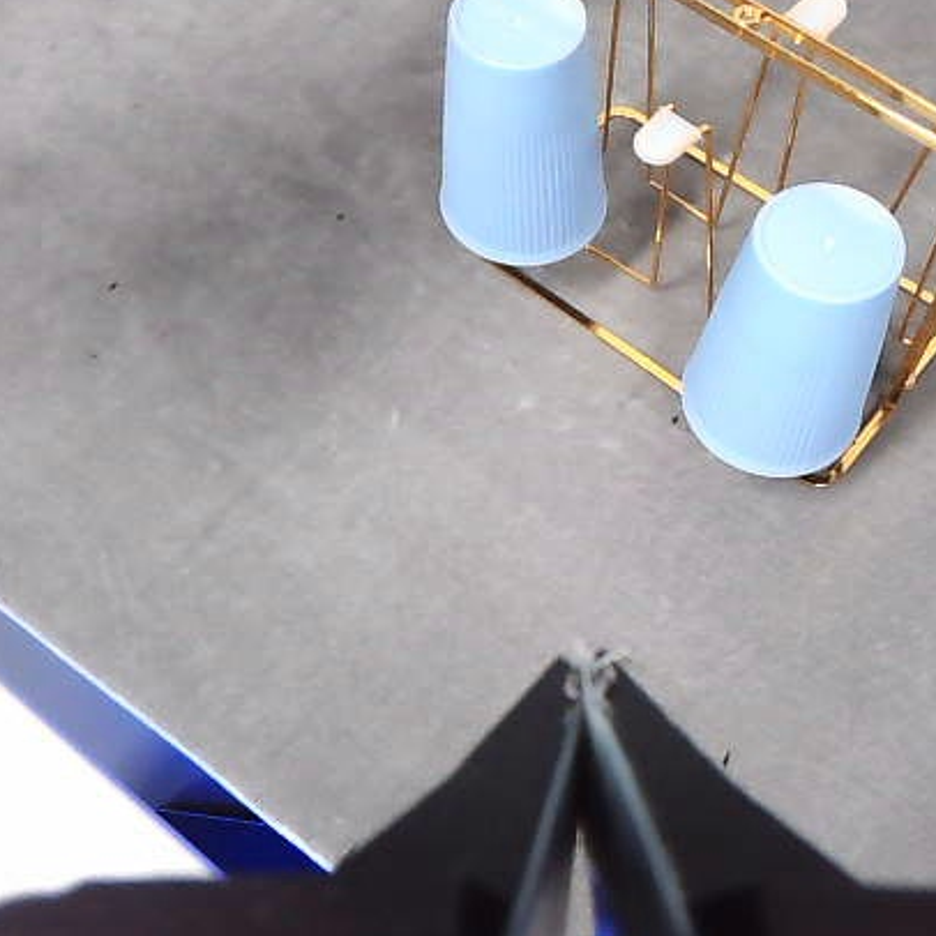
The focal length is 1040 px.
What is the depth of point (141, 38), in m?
0.608
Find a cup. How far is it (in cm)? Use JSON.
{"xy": [522, 197], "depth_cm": 45.2}
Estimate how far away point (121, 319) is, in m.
0.529
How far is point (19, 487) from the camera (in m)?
0.490
